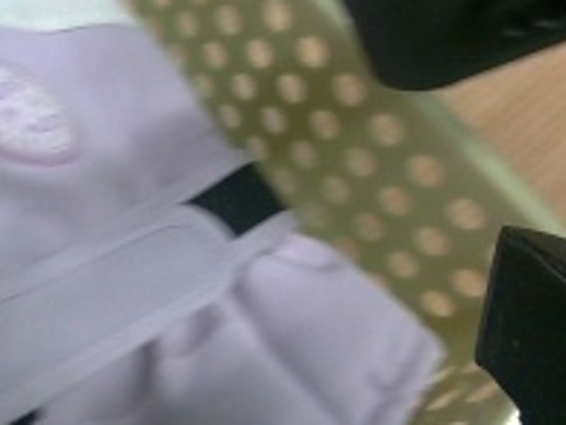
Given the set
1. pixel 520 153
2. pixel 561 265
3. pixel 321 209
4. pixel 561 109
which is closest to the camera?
pixel 561 265

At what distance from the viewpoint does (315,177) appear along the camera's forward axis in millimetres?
196

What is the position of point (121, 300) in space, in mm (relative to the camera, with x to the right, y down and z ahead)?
(-34, 18, 130)

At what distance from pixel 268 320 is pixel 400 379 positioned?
0.030 m

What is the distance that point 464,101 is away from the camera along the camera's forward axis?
0.295 meters

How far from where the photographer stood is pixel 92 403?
12.1cm

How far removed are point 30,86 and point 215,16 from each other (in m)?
0.069

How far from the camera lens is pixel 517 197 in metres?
0.166

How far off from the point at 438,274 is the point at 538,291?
9.3 cm

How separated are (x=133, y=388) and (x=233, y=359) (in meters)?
0.022

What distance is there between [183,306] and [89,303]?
0.020m

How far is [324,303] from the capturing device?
0.153 meters

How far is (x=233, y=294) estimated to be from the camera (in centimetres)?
14.3

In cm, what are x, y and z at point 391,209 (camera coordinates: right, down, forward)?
(2.9, -0.1, 18.5)

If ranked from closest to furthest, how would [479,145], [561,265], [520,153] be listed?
[561,265] → [479,145] → [520,153]

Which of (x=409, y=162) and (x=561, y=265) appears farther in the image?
(x=409, y=162)

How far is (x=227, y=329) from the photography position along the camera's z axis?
0.137 meters

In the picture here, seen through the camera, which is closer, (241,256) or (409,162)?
(241,256)

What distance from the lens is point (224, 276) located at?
14.3 cm

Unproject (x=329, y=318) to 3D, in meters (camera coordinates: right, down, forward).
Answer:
(0.010, 0.025, 0.150)

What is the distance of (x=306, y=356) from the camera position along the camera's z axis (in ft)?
0.464
